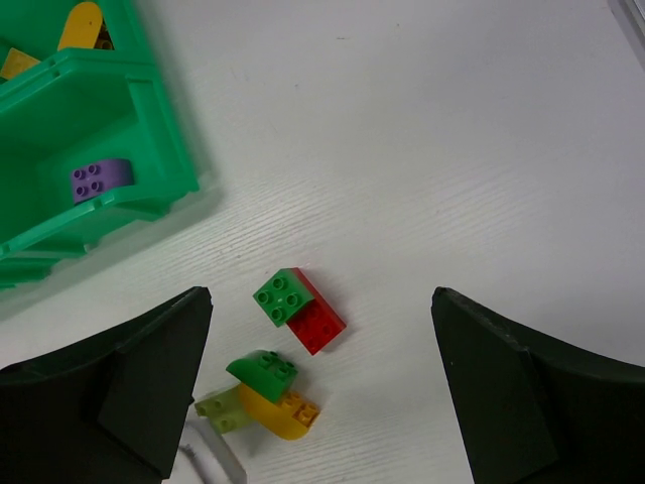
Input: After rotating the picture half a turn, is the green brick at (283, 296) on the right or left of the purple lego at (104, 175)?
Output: left
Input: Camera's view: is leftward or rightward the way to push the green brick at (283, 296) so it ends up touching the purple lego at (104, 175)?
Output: leftward
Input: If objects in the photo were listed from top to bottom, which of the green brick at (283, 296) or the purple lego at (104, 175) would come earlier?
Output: the purple lego
